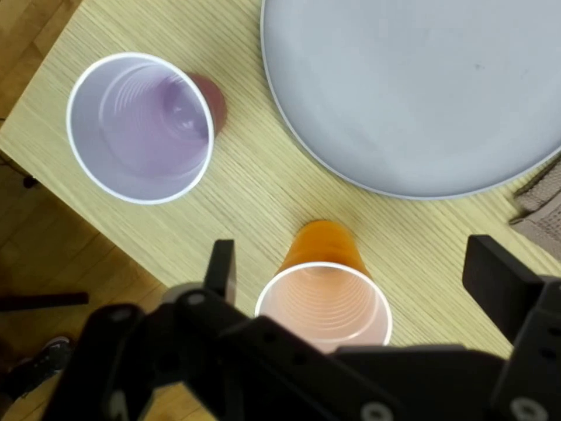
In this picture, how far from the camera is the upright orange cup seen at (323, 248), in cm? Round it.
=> 31 cm
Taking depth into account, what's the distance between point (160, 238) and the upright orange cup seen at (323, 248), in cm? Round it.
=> 18 cm
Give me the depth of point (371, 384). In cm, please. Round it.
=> 8 cm
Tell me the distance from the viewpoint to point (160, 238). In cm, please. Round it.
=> 42 cm
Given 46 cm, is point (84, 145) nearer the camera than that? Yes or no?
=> Yes
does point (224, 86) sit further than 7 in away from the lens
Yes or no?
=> Yes
